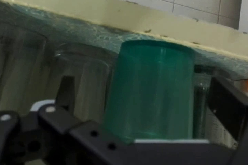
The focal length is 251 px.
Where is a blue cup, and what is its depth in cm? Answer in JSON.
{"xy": [154, 90], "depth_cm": 19.4}
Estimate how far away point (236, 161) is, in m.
0.075
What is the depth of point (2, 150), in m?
0.088
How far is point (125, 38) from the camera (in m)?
0.203
